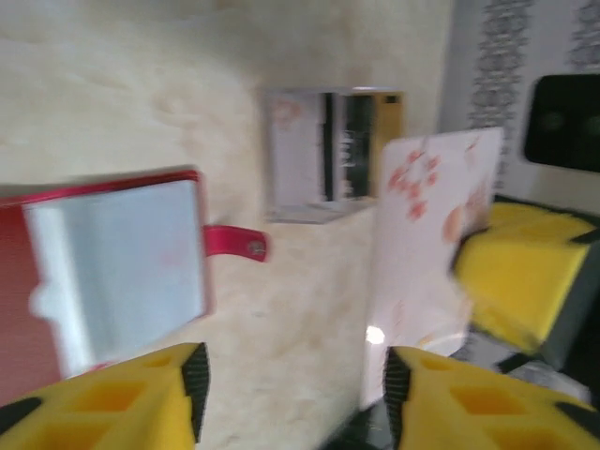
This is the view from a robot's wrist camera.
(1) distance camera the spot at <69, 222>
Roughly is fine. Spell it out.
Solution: One hundred seventy-six millimetres
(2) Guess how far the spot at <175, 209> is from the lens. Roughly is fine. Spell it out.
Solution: Two hundred twenty-one millimetres
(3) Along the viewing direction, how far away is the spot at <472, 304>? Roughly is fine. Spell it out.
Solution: One hundred thirty-six millimetres
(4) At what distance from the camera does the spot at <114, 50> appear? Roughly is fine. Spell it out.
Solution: One hundred eighty-seven millimetres
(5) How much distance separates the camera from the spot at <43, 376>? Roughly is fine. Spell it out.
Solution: One hundred seventy-eight millimetres
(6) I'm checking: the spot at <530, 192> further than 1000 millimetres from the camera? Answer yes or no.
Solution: No
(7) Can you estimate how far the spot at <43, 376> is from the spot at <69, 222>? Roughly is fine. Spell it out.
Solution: Seventy-seven millimetres
